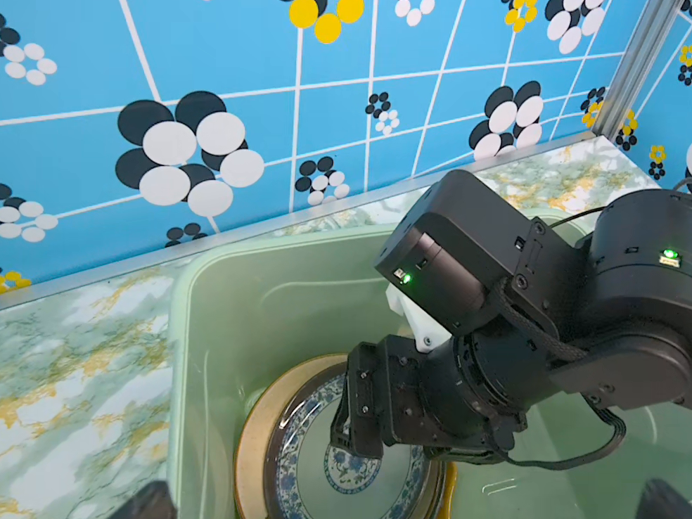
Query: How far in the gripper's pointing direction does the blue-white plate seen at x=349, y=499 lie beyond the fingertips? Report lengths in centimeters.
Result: Approx. 20.9 centimeters.
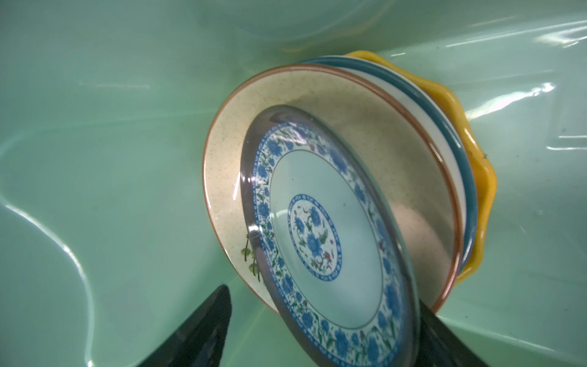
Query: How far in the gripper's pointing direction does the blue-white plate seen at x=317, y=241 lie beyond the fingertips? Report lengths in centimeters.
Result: Approx. 4.8 centimeters.
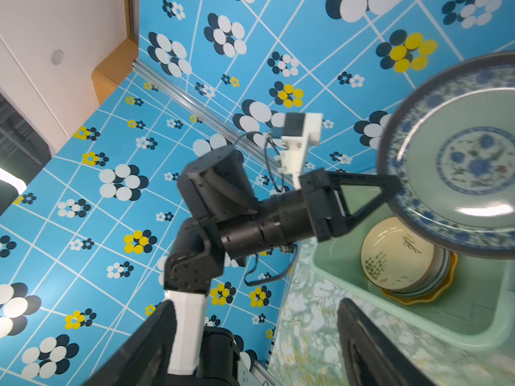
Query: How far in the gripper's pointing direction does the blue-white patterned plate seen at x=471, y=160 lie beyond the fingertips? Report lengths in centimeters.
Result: Approx. 16.6 centimeters.
